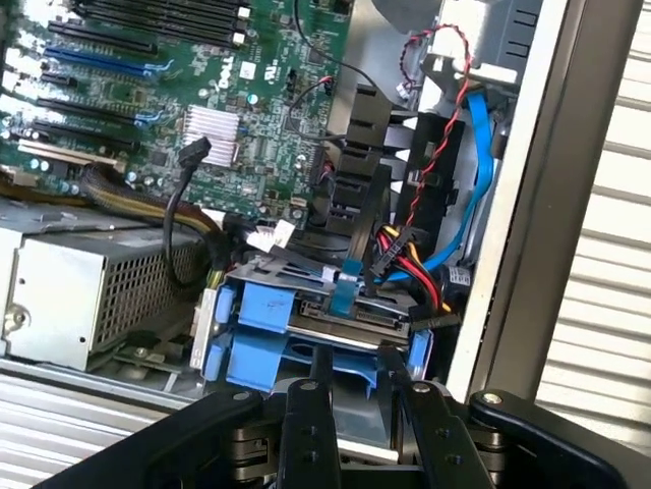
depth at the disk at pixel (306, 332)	216 mm
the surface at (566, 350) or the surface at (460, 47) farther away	The surface at (566, 350)
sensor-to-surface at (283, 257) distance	281 mm
